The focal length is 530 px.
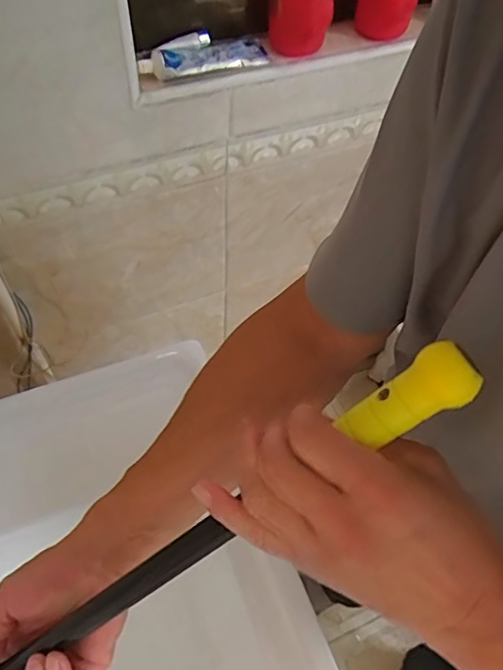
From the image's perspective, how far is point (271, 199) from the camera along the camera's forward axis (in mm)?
922

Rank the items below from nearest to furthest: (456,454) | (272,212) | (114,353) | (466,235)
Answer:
(466,235)
(456,454)
(272,212)
(114,353)

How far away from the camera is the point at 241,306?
1121 millimetres

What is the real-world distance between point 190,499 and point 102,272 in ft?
1.892

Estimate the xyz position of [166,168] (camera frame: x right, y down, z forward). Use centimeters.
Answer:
(-12.7, -24.8, 77.7)

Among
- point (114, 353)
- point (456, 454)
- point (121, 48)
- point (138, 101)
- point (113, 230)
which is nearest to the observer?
point (456, 454)

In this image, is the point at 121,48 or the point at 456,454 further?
the point at 121,48

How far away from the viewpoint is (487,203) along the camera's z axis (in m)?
0.251

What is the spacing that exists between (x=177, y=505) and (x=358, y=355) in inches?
7.00

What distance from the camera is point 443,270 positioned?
0.965 feet

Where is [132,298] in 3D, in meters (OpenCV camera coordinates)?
(-0.222, -0.069, 0.979)

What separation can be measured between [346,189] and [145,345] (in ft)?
1.673

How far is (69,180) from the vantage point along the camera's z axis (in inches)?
28.50

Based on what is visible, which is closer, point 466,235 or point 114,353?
point 466,235

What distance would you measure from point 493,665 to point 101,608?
23.4 cm

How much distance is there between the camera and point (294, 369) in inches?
15.74

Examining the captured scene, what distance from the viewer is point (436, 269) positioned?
297mm

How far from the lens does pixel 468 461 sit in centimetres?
32.5

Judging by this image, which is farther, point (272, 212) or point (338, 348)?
point (272, 212)

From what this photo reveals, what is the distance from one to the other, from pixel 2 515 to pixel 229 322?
0.634 metres

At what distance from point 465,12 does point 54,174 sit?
0.606 meters

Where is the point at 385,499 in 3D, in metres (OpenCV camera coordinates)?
(0.062, 0.076, 0.250)

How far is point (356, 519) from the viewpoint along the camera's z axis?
0.841 feet
